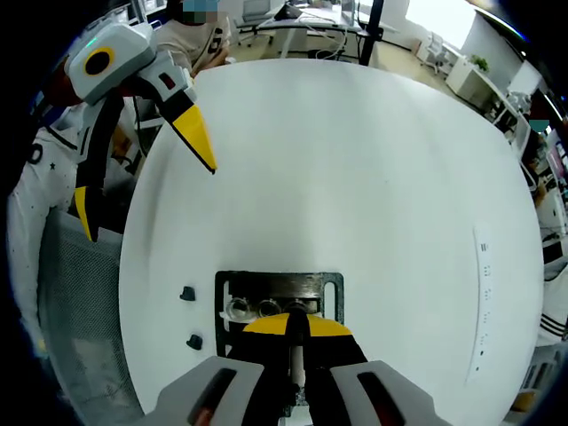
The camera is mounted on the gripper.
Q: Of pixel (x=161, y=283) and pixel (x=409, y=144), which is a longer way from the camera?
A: Pixel (x=409, y=144).
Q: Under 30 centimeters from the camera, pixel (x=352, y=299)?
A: Yes.
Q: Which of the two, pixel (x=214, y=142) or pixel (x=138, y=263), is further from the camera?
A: Pixel (x=214, y=142).
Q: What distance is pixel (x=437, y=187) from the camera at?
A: Approximately 23.3 centimeters.
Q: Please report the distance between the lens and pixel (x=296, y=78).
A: Approximately 30.8 centimeters.
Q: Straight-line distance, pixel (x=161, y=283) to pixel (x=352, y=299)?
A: Approximately 23.7 centimeters.
